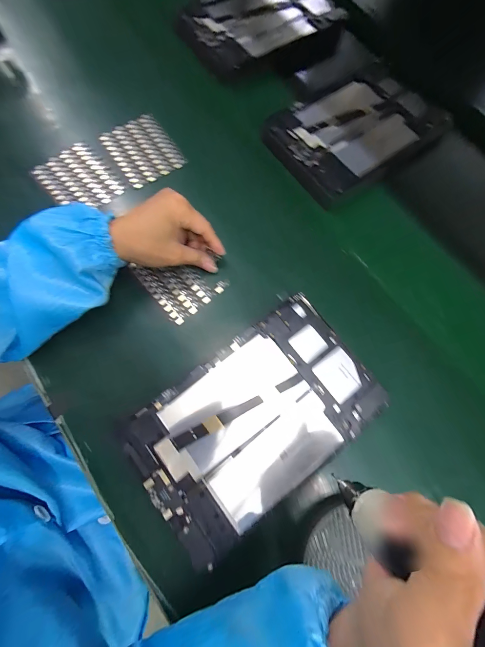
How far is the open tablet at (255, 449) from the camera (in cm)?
27.9
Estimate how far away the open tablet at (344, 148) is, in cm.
39.9
